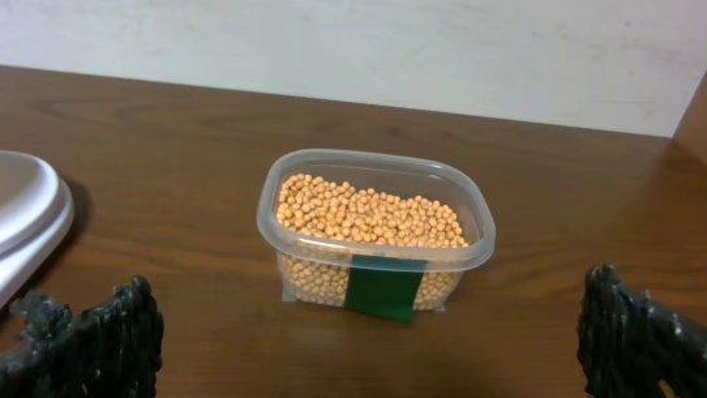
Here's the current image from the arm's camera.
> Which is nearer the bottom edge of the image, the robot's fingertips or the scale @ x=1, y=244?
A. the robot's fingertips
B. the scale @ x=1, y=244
A. the robot's fingertips
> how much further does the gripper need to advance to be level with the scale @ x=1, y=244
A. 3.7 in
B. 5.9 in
B. 5.9 in
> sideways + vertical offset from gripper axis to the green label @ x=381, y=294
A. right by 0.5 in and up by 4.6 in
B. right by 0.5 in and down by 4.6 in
B. right by 0.5 in and down by 4.6 in
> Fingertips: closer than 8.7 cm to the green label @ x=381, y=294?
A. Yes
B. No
B. No
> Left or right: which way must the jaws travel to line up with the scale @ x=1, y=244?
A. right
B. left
B. left
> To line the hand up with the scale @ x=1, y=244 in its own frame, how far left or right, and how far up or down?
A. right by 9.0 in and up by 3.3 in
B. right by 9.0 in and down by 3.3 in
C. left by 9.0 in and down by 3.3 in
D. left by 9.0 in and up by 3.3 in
C. left by 9.0 in and down by 3.3 in
